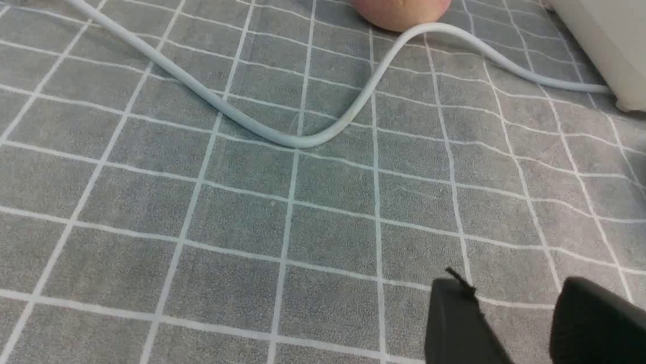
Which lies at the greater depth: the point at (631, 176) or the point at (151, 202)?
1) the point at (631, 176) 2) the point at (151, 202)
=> 1
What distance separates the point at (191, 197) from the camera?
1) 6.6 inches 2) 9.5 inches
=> 2
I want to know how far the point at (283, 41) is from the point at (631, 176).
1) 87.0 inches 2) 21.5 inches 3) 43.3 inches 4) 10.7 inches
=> 4
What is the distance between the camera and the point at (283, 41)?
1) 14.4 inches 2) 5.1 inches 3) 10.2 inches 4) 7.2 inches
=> 1
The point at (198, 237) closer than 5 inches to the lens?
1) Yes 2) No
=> 2
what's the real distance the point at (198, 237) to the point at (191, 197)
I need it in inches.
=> 0.9 inches
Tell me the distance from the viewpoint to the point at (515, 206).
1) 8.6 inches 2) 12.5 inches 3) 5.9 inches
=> 2
